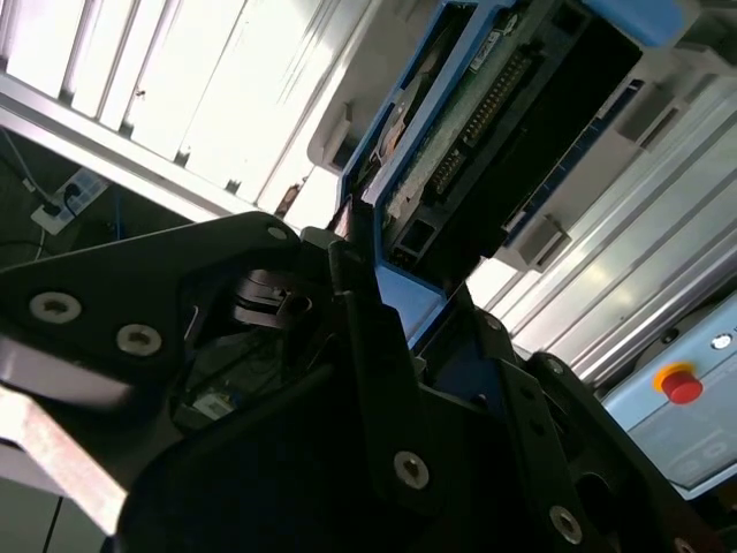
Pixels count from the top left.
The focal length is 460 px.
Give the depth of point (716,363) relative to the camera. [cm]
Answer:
Approx. 39.7 cm.
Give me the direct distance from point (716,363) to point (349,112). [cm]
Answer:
Approx. 38.2 cm.
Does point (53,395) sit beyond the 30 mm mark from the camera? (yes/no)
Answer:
Yes.
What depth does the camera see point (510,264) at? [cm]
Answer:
Approx. 36.6 cm.
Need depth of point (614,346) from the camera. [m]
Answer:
Approx. 0.438 m.
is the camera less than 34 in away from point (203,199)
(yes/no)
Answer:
Yes.
